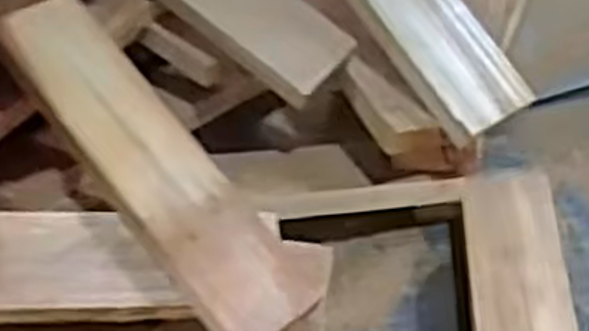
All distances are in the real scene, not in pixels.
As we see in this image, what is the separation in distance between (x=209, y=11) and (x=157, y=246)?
179mm

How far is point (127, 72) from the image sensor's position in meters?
0.618

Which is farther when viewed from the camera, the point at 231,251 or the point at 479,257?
the point at 479,257

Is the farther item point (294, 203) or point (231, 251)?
point (294, 203)

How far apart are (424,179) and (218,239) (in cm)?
17.7

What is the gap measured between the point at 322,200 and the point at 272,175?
3.8 centimetres

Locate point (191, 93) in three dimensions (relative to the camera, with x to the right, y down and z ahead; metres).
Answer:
(-0.074, -0.052, 0.737)

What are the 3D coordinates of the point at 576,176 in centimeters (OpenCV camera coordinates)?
(20.8, 0.8, 77.3)

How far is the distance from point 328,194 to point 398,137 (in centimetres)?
6.9

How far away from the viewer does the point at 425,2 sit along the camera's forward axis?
668mm

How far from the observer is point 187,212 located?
58.0 centimetres

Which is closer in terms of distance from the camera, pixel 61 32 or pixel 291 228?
pixel 61 32

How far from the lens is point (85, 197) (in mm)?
658

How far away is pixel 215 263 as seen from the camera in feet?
1.872

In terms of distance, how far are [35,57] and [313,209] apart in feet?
0.676

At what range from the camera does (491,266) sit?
2.174 feet

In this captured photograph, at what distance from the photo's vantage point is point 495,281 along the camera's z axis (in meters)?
0.652

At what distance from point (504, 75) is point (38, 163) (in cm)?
30.0

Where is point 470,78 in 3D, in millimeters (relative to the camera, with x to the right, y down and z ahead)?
(111, -55, 653)

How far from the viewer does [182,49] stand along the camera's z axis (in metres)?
0.712

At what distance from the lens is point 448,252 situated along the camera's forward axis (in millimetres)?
719
